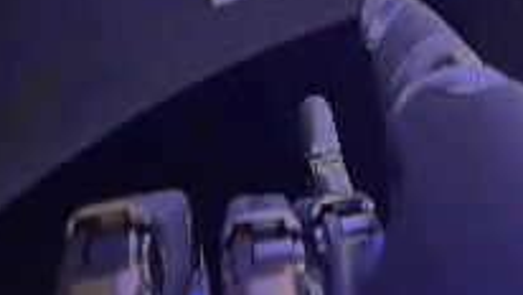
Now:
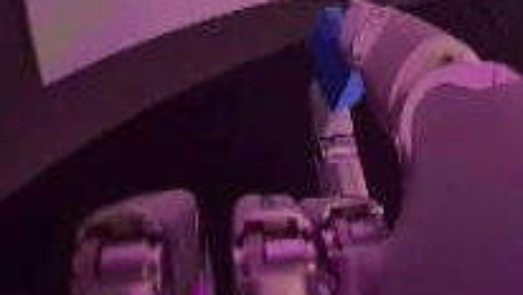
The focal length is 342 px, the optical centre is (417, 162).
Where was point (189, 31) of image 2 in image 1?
out of view
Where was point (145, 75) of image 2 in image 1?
[276, 16]
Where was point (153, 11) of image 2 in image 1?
out of view
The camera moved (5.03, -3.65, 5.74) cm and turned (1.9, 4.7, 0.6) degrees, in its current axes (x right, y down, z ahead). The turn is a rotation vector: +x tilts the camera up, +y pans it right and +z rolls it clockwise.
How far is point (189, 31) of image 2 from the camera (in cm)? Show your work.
Same point in image 1: out of view, so can't triangulate
Depth ≈ 19.2 cm
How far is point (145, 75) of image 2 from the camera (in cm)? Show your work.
Same point in image 1: (276, 16)
Lens distortion: too large to triangulate
Depth ≈ 18.6 cm
